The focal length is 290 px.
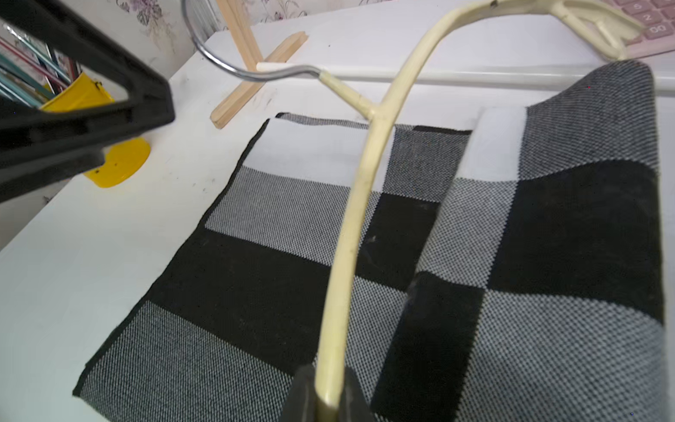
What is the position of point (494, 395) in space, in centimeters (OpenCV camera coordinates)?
(7.0, 7.7, 13.3)

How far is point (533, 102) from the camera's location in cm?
28.1

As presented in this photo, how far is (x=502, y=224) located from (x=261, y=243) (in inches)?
7.16

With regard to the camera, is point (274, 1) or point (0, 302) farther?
point (274, 1)

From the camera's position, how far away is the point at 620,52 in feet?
0.894

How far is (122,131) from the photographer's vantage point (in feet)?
0.283

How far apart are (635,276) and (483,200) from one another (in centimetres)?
7.9

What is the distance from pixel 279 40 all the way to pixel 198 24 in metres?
0.284

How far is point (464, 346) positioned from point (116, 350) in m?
0.261

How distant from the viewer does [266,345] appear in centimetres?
19.8

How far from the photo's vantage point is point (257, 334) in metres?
0.204

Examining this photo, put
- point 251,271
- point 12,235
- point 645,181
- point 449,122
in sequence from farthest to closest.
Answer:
1. point 12,235
2. point 449,122
3. point 251,271
4. point 645,181

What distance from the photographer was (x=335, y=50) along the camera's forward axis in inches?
17.81

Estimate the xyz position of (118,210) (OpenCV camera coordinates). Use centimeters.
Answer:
(-28.4, 0.0, 35.7)

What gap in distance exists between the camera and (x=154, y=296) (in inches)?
9.75

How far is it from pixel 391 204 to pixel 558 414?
0.503 feet

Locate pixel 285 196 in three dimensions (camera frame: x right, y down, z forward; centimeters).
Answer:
(-5.0, -1.3, 27.9)

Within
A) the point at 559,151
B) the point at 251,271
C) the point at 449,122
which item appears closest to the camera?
the point at 559,151

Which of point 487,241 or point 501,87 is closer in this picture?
point 487,241

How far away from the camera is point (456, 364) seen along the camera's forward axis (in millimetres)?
148

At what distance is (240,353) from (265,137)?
0.228 meters

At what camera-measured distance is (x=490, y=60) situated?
1.107ft

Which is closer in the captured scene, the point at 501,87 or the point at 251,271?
the point at 251,271
